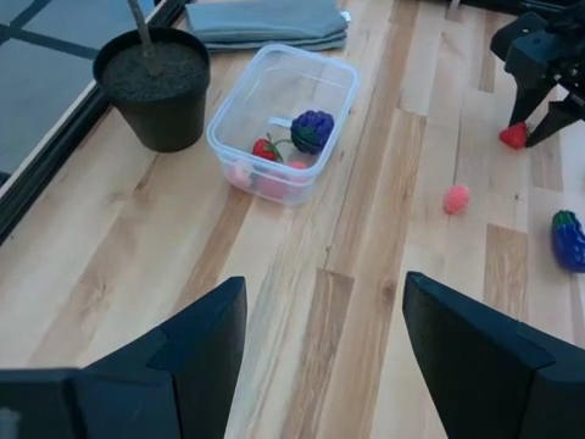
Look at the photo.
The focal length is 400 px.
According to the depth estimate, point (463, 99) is 55.8 cm from the camera.
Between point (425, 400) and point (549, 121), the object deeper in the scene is point (549, 121).
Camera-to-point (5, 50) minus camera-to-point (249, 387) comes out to 146.5 cm.
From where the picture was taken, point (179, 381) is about 6.0 cm away.
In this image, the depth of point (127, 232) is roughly 41.6 cm.
